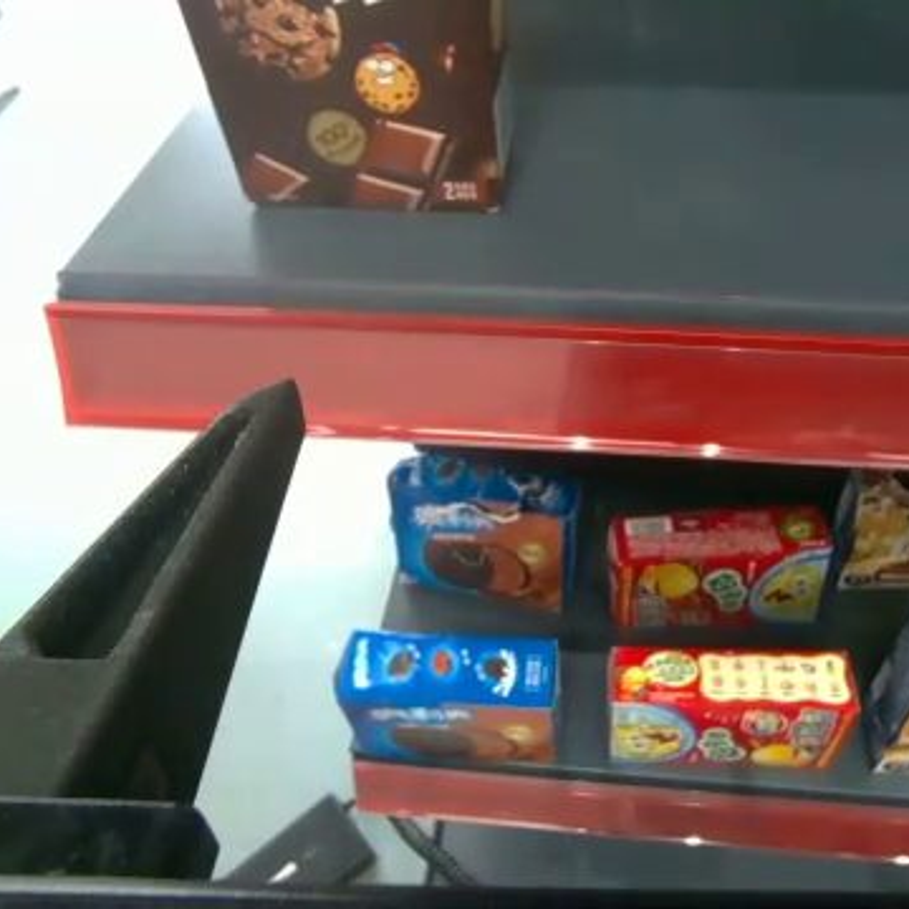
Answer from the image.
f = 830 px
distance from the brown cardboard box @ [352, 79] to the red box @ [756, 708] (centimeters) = 40.2
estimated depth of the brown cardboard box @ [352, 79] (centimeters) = 24.4
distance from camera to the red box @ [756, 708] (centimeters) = 49.1
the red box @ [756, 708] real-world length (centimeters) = 14.5
